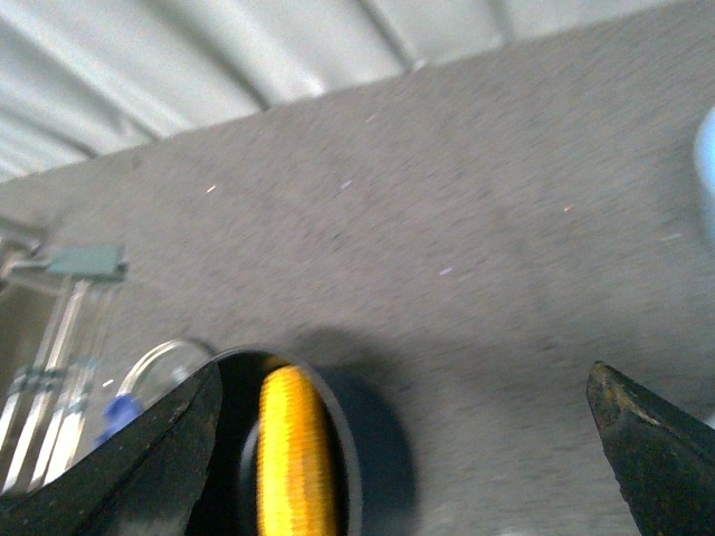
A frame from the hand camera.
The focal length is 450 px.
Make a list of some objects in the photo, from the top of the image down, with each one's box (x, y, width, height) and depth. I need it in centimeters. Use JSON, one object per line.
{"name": "metal dish rack", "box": [0, 219, 124, 276], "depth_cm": 60.3}
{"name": "yellow corn cob", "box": [258, 366, 79, 170], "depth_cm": 25.6}

